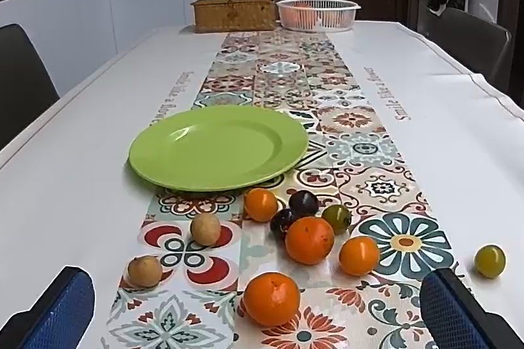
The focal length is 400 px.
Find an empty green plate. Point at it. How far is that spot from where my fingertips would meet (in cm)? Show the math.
Where the fingertips would meet: at (256, 261), depth ≈ 13.1 cm
Empty green plate: at (218, 147), depth ≈ 51.1 cm
Forward = object depth - fingertip depth = 51.1 - 13.1 = 38.0 cm
Right of the fingertips ≈ -4.9 cm
Down from the fingertips ≈ -4.8 cm
Total distance = sqrt(forward^2 + right^2 + down^2) = sqrt(38.0^2 + (-4.9)^2 + (-4.8)^2) = 38.6 cm
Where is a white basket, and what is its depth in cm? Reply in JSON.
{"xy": [318, 15], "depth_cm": 115.4}
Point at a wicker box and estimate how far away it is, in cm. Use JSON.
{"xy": [234, 13], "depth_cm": 118.4}
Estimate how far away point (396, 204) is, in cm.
39.4
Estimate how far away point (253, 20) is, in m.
1.190
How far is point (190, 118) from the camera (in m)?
0.565
